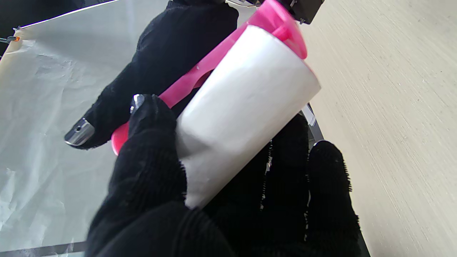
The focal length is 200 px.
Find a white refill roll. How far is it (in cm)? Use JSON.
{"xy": [261, 86], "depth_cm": 8.5}
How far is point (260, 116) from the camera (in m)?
0.090
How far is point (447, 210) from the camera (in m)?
0.225
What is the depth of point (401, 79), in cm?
26.0
